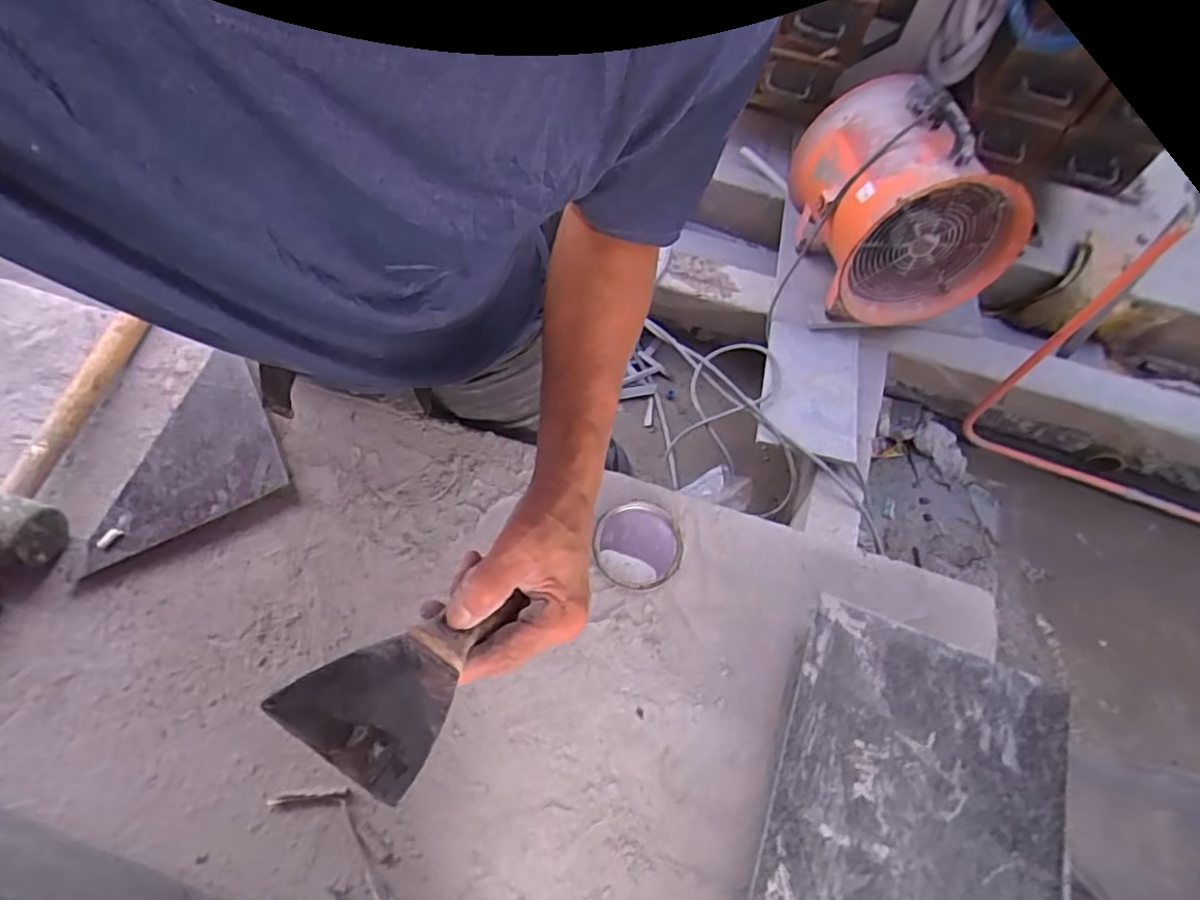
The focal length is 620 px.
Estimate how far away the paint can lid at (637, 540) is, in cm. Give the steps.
Edge pixels: (592, 545), (682, 545)
True size ≈ 9.0 cm
Size in pixels = 682 - 592 = 90 px
Distance = focal length · true size / size in pixels = 620 · 9.0 / 90 = 62.0 cm
